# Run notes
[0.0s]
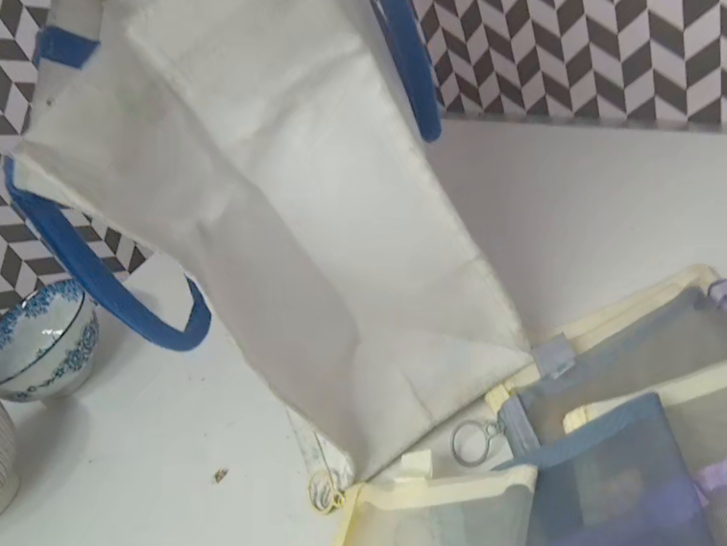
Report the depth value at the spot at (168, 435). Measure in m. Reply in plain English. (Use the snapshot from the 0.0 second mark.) I'd estimate 0.457 metres.
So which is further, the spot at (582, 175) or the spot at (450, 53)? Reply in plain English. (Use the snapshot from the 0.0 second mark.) My answer is the spot at (450, 53).
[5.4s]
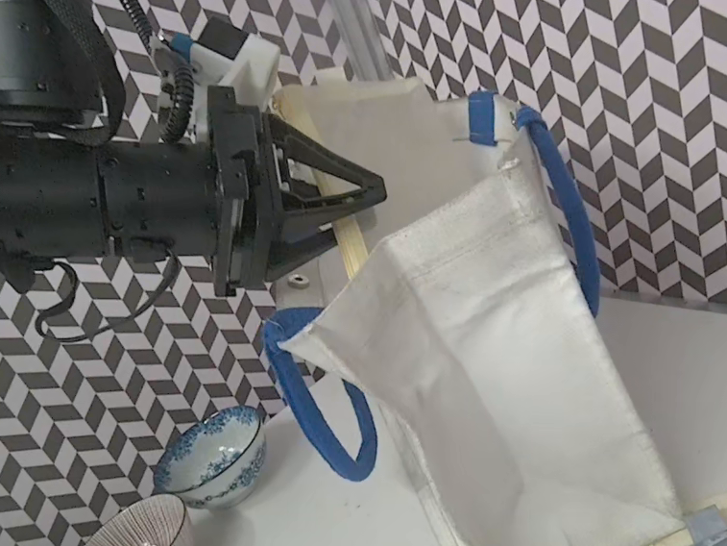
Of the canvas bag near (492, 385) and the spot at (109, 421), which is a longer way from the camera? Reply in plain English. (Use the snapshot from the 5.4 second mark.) The spot at (109, 421) is the more distant one.
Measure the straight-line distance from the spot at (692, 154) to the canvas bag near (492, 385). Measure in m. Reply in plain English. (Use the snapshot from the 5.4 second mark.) Around 0.310 metres, point to point.
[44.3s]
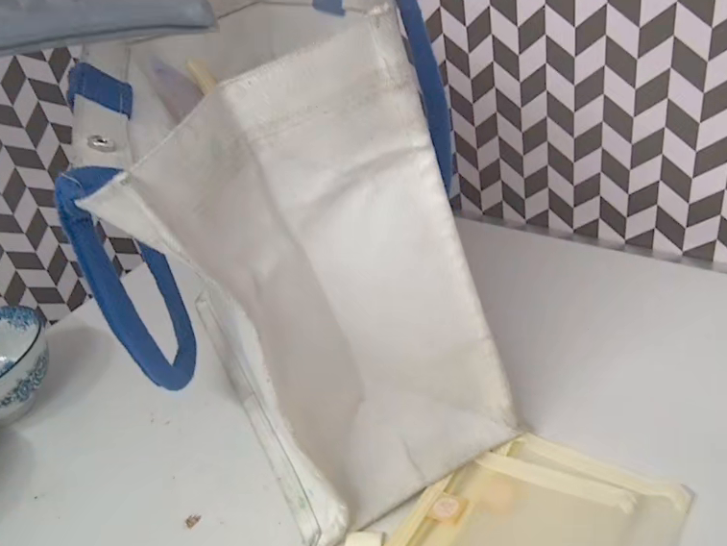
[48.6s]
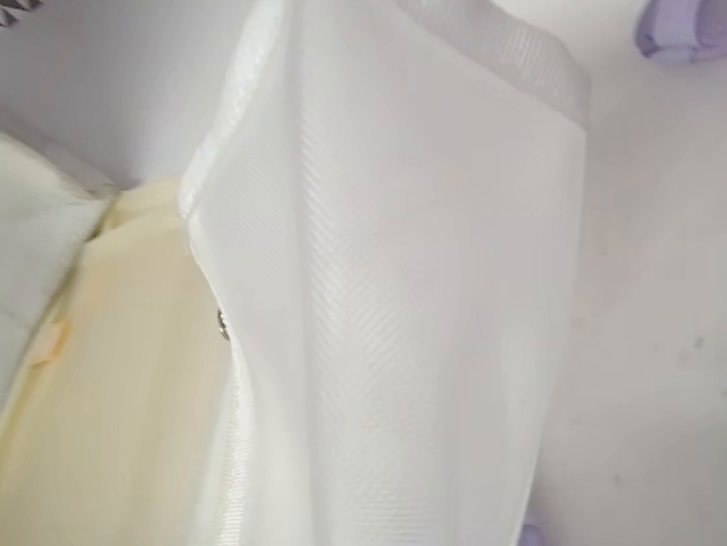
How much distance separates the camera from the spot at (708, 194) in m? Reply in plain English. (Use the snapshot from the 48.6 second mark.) 0.150 metres, roughly.
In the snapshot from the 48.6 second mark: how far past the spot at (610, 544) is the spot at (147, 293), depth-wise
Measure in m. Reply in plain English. Roughly 0.147 metres.
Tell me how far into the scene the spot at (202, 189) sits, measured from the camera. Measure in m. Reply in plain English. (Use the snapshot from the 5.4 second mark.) 0.343 metres or so.
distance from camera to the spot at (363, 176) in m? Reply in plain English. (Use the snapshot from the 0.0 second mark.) Around 0.298 metres.
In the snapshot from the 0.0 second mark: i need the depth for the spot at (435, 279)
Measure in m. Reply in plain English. I'd say 0.327 metres.
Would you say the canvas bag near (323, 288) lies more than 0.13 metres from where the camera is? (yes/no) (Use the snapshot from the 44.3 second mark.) Yes
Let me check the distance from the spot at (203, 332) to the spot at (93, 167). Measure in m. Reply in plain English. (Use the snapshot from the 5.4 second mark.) Around 0.404 metres, point to point.
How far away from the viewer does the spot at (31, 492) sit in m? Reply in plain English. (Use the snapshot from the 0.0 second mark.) Its depth is about 0.470 metres.
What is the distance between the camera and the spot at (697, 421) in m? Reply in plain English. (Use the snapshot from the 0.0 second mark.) About 0.275 metres.
